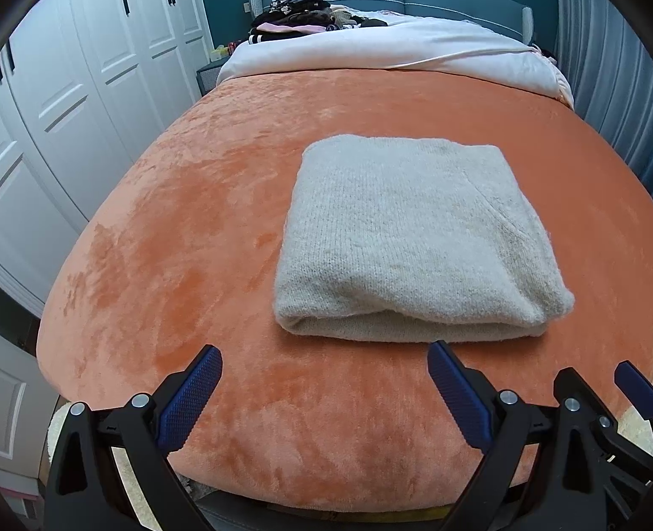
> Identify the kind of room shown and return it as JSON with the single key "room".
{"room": "bedroom"}
> Could you estimate how far the white duvet at pixel (387, 48) is from the camera? No need to be exact. Write numbers in words.
six hundred fifty-eight millimetres
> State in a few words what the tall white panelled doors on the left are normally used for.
Closing off a closet
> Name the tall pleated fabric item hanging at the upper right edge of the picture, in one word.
Curtain
